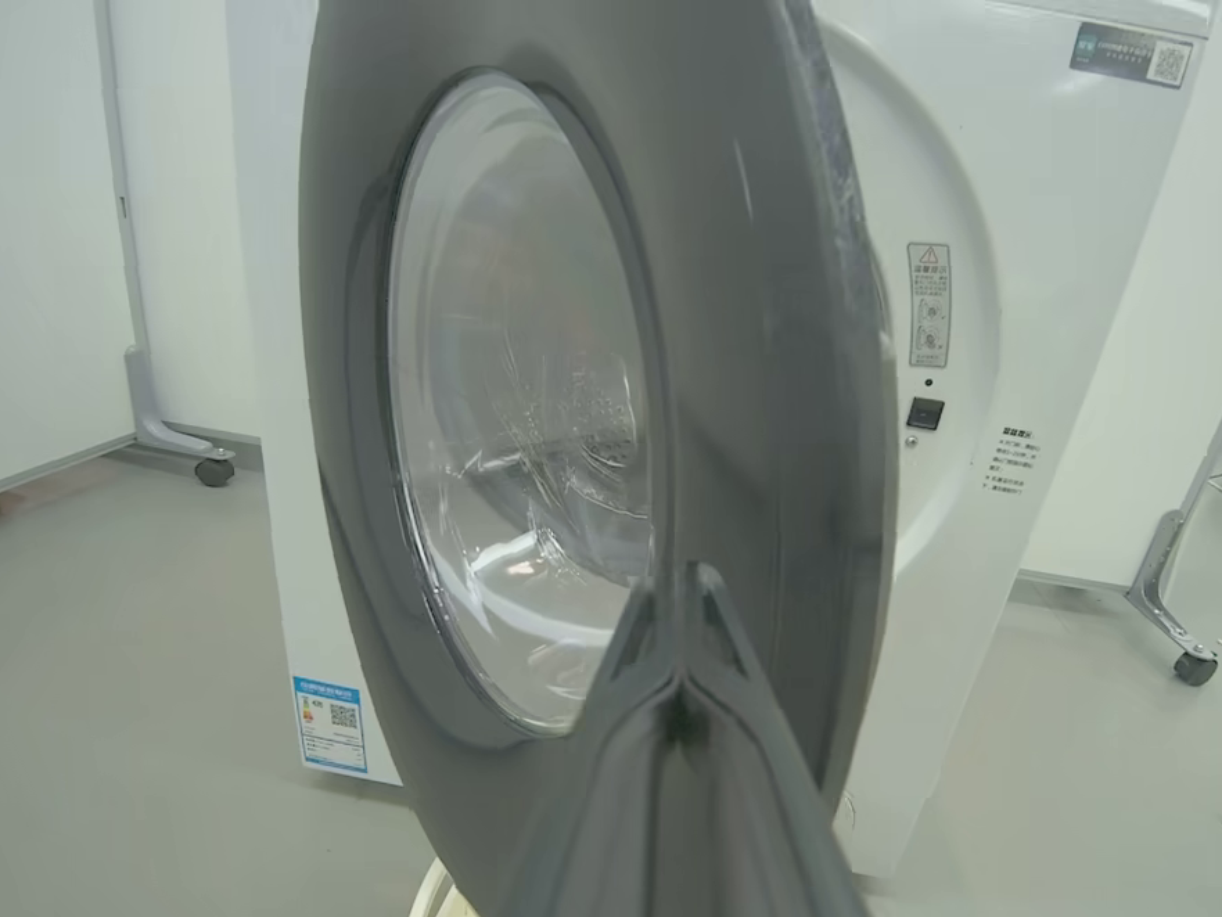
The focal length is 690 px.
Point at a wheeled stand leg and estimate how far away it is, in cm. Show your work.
Pixel: (154, 434)
Endpoints: (129, 382), (221, 487)
Size in the image = √((221 − 129)² + (487 − 382)²) = 140 px
Physical size ≈ 24.4 cm
Depth = focal length × physical size ÷ size in the image = 690 × 24.4 ÷ 140 = 120.3 cm
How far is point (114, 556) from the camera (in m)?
1.001
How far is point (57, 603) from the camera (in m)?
0.883
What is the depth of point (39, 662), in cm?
78.1
